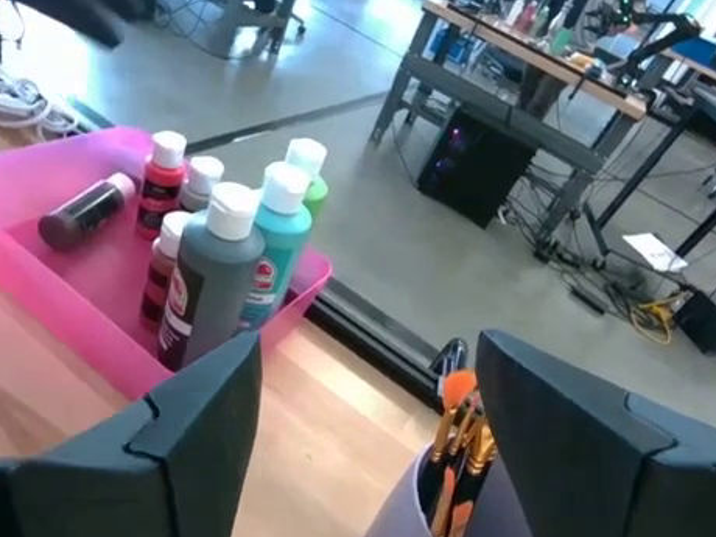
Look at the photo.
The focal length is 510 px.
**Which side edge, right or left, could the dark bottle @ column 84, row 212 reach with the shorter sideways trip?**
Left.

**If you kept only the pixel columns with index below width / 2, would the dark bottle @ column 84, row 212 still be visible?**
Yes.

**Seen through the front of a slide of this image, which side holds the pink tray @ column 24, row 260, right or left?**
Left.

